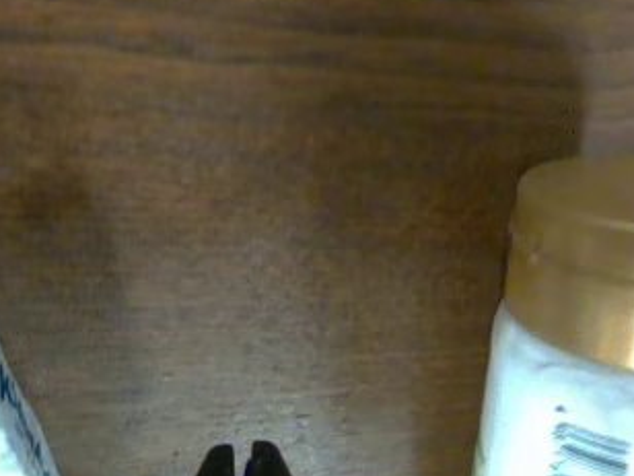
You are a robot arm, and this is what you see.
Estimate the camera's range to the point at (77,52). 106 mm.
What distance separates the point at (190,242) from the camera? 124 mm.
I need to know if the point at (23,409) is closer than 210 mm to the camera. Yes.
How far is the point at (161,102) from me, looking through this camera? 114 mm.
